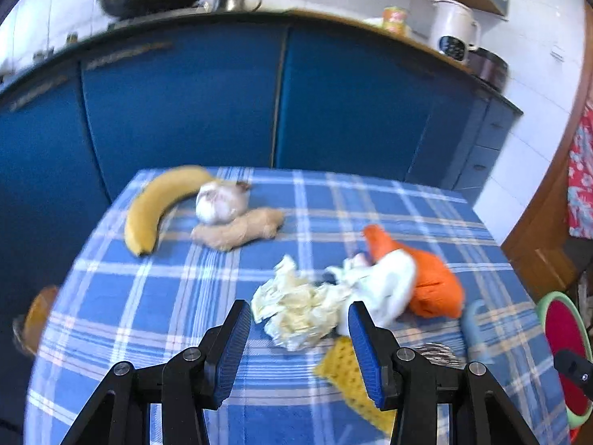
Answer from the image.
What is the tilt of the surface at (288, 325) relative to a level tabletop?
32 deg.
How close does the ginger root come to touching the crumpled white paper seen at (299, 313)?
5.2 centimetres.
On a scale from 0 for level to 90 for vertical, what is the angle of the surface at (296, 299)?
6 deg.
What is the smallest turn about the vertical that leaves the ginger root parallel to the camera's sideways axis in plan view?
23 deg.
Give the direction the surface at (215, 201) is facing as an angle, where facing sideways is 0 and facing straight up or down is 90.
61 deg.
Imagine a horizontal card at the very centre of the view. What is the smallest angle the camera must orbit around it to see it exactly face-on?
49 deg.
